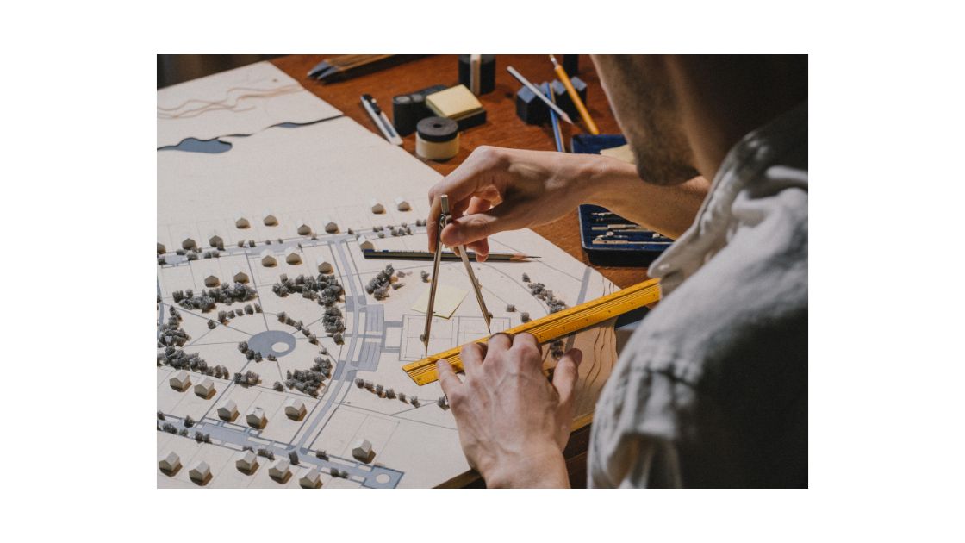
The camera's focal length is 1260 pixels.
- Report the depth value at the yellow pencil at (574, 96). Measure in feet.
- 4.8 feet.
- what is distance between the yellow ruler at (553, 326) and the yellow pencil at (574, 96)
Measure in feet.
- 1.2 feet.
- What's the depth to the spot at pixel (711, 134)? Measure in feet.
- 3.0 feet.
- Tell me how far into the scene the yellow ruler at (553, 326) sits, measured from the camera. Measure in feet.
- 4.0 feet.
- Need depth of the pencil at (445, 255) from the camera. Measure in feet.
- 4.2 feet.
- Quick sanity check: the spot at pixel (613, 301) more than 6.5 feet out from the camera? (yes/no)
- No.
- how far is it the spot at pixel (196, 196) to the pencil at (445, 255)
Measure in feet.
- 0.9 feet.
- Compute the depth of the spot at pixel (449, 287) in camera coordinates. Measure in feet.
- 4.2 feet.
